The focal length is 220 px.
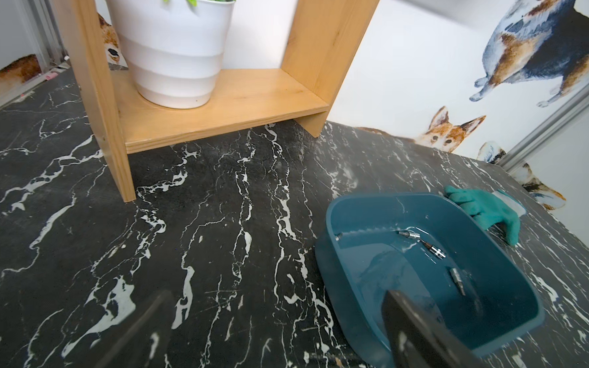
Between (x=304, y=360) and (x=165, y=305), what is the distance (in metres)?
0.173

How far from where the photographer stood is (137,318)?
76 mm

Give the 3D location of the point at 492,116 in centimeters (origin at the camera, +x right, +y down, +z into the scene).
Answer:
(53.6, -17.4, 63.6)

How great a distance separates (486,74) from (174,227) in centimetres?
73.2

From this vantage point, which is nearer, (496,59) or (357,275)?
(357,275)

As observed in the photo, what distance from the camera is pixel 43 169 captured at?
0.237 meters

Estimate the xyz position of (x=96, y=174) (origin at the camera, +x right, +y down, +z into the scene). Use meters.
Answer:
(-0.243, -0.011, 0.256)

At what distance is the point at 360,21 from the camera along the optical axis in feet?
1.150

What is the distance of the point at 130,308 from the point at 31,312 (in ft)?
0.222

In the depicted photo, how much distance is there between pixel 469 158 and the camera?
0.686m

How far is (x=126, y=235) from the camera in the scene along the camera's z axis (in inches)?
8.80

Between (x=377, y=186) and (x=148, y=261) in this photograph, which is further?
(x=377, y=186)

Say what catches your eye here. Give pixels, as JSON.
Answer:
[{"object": "storage box", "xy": [348, 255]}]

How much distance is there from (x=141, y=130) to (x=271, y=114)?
0.179 metres

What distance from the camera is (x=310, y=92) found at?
1.468ft

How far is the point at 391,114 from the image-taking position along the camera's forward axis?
0.596 meters

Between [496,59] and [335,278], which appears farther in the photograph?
[496,59]
